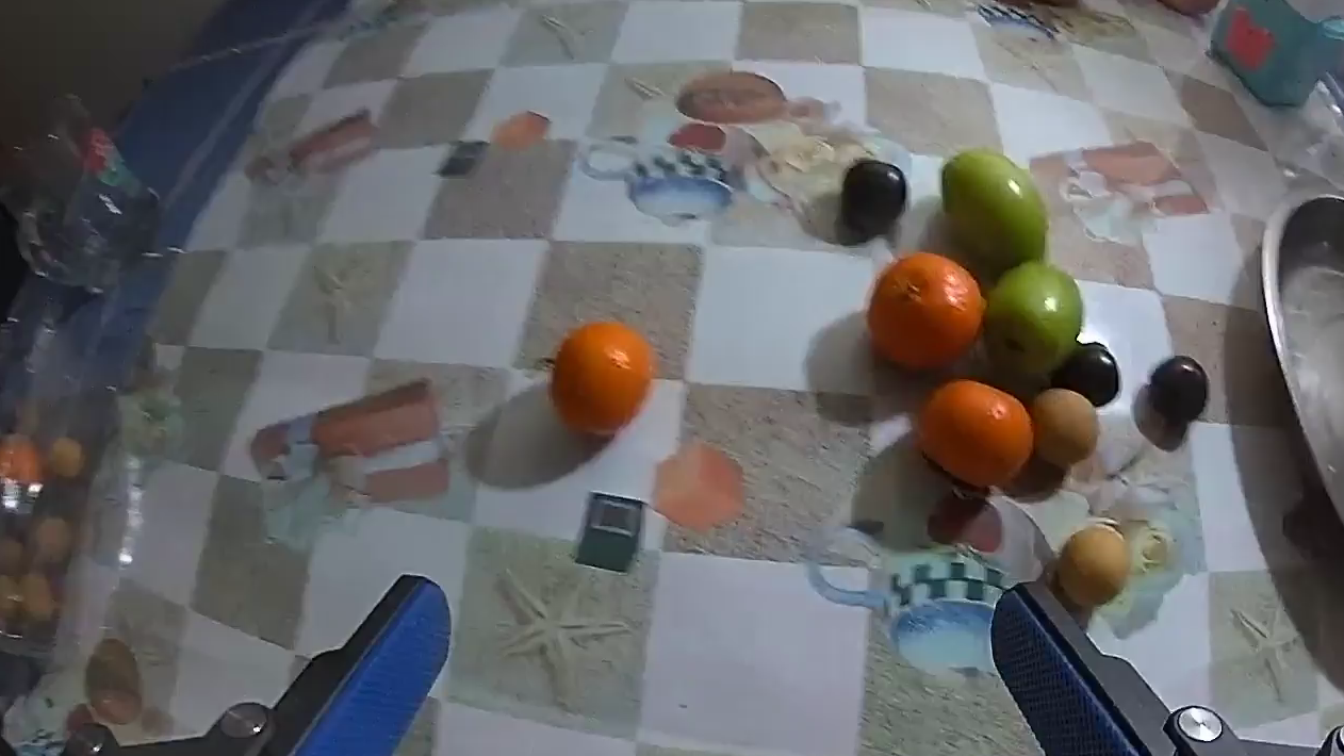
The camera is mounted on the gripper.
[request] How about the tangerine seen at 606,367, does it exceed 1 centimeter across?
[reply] yes
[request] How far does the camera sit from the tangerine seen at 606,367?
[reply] 203 millimeters
